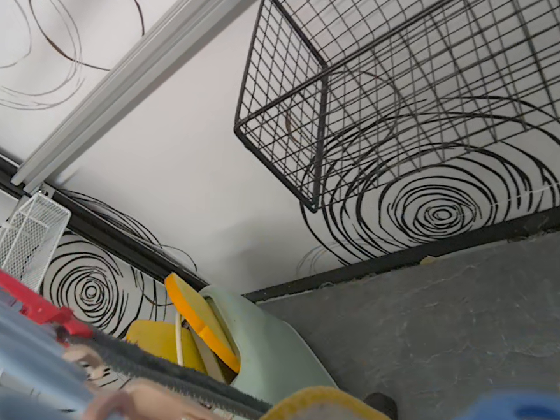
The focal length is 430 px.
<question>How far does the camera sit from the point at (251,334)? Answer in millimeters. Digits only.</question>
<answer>481</answer>
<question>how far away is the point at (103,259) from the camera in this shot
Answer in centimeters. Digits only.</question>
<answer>67.7</answer>
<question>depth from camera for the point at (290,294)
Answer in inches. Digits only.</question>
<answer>28.5</answer>
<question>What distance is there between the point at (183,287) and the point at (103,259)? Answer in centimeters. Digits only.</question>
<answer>26.6</answer>
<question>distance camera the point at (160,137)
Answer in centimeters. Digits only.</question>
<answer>53.2</answer>
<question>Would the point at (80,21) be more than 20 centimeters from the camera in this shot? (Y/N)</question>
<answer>Y</answer>
